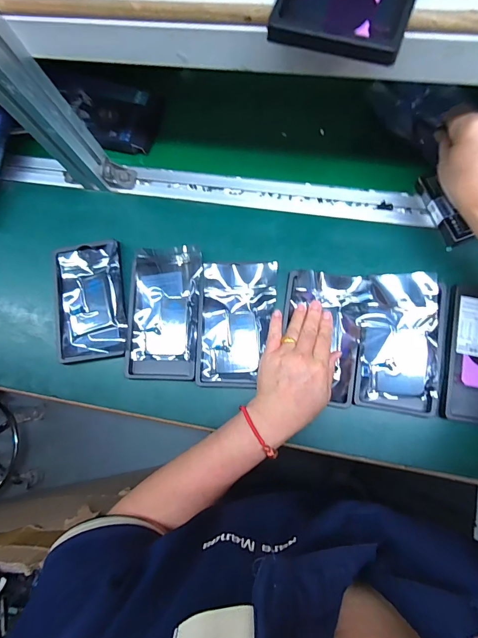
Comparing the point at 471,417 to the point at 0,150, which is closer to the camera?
the point at 471,417

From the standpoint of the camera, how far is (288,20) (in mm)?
251

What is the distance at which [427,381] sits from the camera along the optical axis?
1.366 ft

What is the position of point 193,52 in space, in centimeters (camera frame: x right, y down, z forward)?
(-4.1, -23.9, 31.7)

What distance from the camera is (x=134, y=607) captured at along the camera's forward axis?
20.1 cm

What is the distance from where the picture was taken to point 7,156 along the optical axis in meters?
0.542

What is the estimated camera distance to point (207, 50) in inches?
12.47

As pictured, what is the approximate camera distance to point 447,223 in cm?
43.5

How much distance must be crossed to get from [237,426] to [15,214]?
1.452 ft

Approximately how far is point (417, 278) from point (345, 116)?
0.240 m

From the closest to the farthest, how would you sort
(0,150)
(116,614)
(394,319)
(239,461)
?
(116,614)
(239,461)
(394,319)
(0,150)

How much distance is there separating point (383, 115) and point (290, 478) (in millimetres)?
517

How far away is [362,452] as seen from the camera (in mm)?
410

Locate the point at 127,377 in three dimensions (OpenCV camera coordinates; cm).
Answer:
(-14.4, 7.5, 45.3)

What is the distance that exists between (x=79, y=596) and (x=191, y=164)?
51.6 cm

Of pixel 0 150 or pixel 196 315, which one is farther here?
pixel 0 150

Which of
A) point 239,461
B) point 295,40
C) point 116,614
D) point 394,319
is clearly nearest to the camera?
point 116,614

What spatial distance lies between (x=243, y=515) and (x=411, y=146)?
0.478 m

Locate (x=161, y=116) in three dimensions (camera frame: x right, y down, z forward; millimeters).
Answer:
(-113, -294, 514)

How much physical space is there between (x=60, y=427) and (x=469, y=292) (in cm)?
122.7

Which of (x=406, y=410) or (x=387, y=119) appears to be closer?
(x=406, y=410)

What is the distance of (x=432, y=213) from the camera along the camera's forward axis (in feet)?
1.474

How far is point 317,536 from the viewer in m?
0.265
